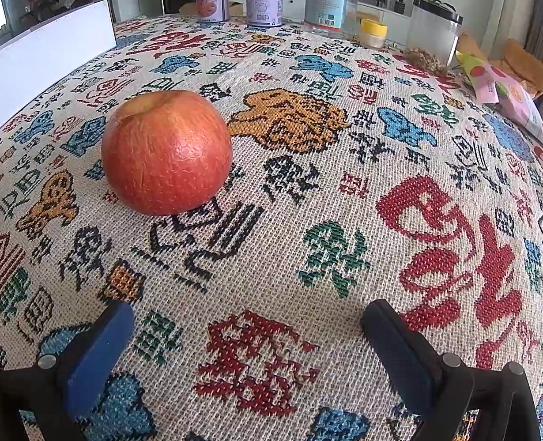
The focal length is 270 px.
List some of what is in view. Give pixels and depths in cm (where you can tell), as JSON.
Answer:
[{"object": "black-lidded canister", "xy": [433, 35], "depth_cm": 29.2}, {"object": "apple", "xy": [166, 153], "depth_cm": 10.2}, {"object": "small yellow-lidded tub", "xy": [374, 33], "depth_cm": 33.7}, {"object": "clear jar", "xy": [332, 0]}]

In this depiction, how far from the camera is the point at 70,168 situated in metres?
0.158

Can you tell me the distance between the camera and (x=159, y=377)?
0.089 m

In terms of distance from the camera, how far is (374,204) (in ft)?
0.498

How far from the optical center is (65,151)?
0.171 m

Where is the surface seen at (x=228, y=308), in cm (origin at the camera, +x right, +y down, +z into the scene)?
(-1.8, 3.7, 11.0)

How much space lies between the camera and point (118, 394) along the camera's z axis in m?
0.081

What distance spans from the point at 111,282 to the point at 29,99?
0.351 meters

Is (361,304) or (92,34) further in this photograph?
(92,34)

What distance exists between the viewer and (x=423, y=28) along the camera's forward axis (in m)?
0.297

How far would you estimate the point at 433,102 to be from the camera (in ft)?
0.846

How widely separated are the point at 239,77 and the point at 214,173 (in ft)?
0.552

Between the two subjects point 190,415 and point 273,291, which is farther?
point 273,291

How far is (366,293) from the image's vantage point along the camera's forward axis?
118 mm

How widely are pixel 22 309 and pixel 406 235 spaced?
8.56 inches

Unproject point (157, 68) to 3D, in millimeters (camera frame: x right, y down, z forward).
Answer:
(-131, -183, 266)

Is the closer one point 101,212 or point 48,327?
point 48,327

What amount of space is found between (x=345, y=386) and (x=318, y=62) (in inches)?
12.53
